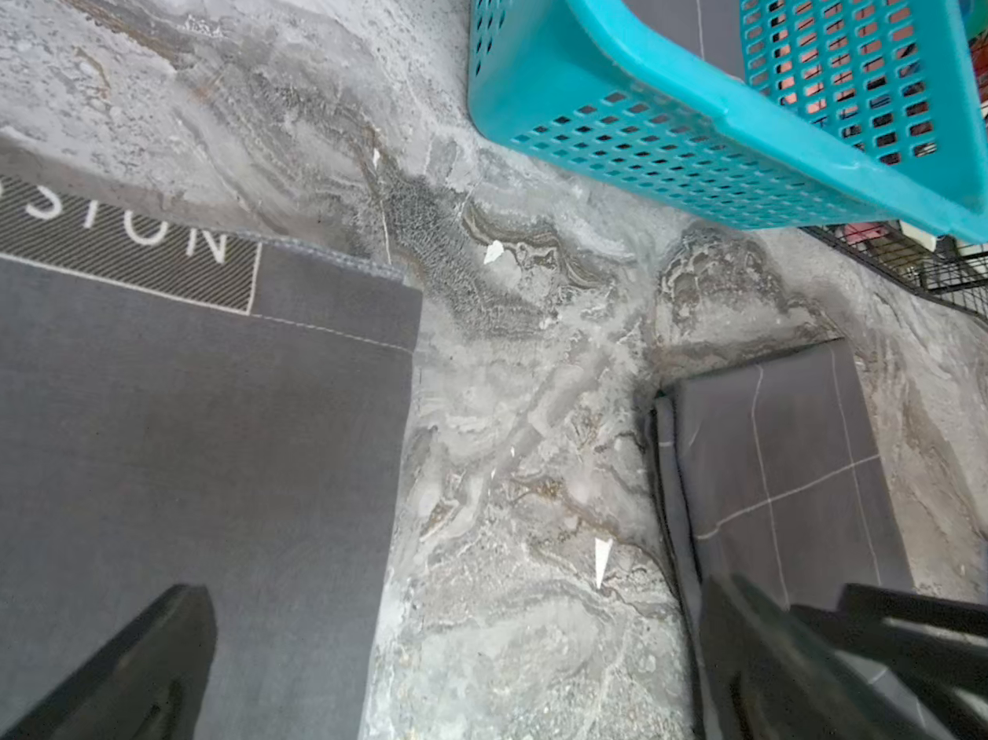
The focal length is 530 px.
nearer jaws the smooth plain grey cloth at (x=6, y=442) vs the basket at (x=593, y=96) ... the smooth plain grey cloth
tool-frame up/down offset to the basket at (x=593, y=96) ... 6.4 cm up
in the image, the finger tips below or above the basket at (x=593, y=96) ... below
